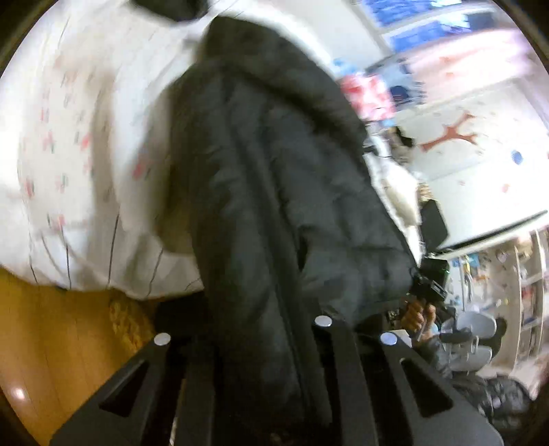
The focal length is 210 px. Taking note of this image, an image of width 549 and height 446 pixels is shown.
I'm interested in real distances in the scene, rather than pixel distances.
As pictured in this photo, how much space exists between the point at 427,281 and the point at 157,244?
0.511 meters

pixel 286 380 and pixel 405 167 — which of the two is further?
pixel 405 167

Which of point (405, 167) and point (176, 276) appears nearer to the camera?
point (176, 276)

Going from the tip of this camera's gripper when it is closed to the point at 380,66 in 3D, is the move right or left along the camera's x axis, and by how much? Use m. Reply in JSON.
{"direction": "right", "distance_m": 0.718}

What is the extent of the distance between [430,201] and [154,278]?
1751 mm

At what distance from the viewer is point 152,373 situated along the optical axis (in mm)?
47

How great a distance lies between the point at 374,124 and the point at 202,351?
128.4 centimetres

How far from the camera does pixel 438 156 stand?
1.314 meters

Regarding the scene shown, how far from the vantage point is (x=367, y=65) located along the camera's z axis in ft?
3.409

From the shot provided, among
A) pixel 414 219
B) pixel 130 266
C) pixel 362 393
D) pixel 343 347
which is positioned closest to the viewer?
pixel 362 393

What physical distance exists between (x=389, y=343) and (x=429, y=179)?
1.873m

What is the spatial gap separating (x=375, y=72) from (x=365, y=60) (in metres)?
0.112

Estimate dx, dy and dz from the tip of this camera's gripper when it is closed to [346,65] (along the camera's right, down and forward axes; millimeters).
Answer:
(405, -973, 754)

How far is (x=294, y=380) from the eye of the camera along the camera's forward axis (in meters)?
0.058

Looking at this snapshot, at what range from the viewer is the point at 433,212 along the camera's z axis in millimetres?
1283

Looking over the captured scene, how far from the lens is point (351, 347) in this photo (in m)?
0.063

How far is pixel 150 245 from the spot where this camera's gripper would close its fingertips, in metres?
0.145

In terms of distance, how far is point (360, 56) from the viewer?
975mm

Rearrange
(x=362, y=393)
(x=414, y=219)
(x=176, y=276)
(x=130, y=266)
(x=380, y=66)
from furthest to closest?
(x=380, y=66), (x=414, y=219), (x=176, y=276), (x=130, y=266), (x=362, y=393)

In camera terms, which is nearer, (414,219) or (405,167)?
(414,219)

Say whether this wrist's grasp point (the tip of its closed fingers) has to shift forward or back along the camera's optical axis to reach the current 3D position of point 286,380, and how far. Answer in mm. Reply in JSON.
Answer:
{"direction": "back", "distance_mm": 72}

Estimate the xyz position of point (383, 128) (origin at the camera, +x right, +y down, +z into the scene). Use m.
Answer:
(0.647, -0.605, 1.049)

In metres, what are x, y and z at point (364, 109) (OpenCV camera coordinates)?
(0.461, -0.622, 0.896)

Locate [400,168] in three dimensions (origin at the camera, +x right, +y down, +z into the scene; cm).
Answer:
(61.8, -30.0, 88.2)

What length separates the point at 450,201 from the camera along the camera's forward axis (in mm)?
1252

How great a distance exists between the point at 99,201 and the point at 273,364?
197 mm

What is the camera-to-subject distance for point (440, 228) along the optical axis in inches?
48.99
